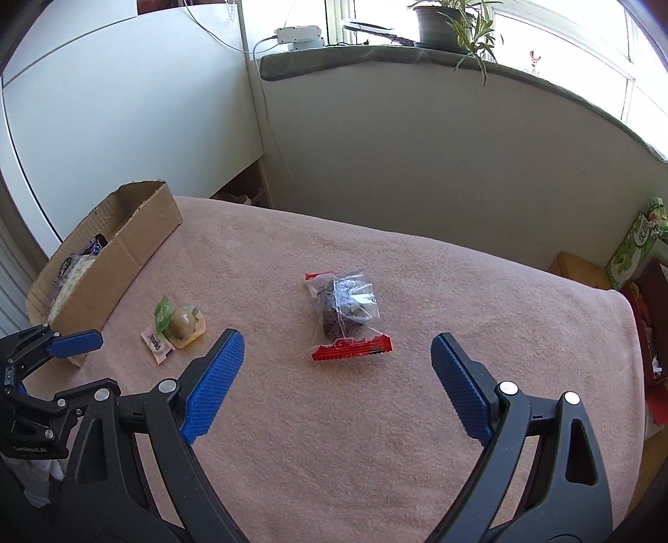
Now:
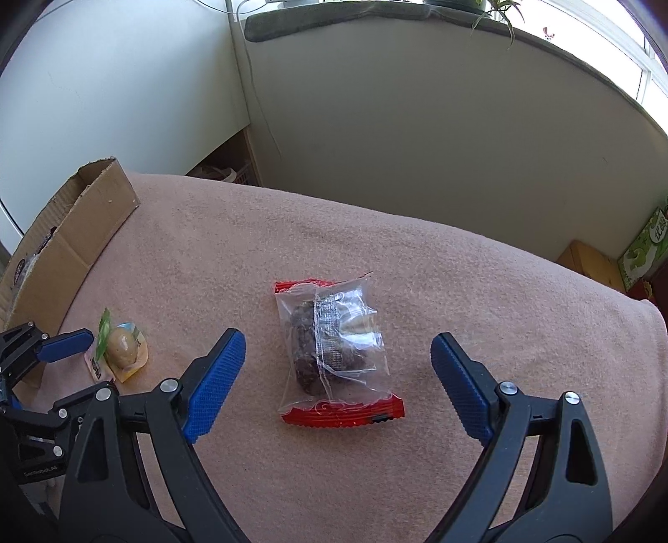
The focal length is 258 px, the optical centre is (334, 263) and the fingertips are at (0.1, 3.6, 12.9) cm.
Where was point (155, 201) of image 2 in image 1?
[198, 218]
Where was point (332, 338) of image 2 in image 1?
[346, 298]
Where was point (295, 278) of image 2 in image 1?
[318, 272]
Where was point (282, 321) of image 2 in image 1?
[311, 297]
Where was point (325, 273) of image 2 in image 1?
[338, 269]
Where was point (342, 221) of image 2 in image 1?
[349, 236]
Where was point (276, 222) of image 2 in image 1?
[302, 236]
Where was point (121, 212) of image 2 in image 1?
[168, 226]
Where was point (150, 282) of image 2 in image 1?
[204, 277]
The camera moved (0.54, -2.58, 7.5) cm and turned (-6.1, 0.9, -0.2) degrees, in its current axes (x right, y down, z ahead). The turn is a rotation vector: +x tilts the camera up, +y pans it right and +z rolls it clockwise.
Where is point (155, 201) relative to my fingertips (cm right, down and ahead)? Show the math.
In image 1: (198, 218)
Lens distortion: too large to triangulate
Depth ~ 22.3 cm
Right of the camera ~ -19.4 cm
Down from the camera ~ -6.7 cm
Offset = (right, down, depth) - fingertips = (-19.4, -6.7, 22.3) - (0.1, 3.6, 12.9) = (-19.5, -10.3, 9.4) cm
Would the fingertips close on that exact spot? no
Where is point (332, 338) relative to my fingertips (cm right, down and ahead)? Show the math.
In image 1: (346, 298)
Lens distortion: small
Corrected for the turn = (346, 298) rotated by (6.1, -0.9, 0.2) degrees = (342, 270)
Disparity in y = 270 - 338 = -68 px
Pixels from centre = 270 - 263 = 7 px
Depth = (focal length * move down - pixels from centre * move ahead) / disparity = (258 * (-2.58) - 7 * 7.5) / (-68) = (-665.64 - 52.5) / (-68) = -718.14 / (-68) = 10.6 cm
Right of the camera = (x - centre x) * depth / focal length = (332 - 334) * 10.6 / 258 = -0.1 cm
Down from the camera = (y - centre y) * depth / focal length = (338 - 263) * 10.6 / 258 = 3.1 cm
Offset = (right, down, depth) - fingertips = (-0.1, 3.1, 10.6) - (0.1, 3.6, 12.9) = (-0.2, -0.5, -2.3) cm
Would the fingertips close on that exact spot? maybe
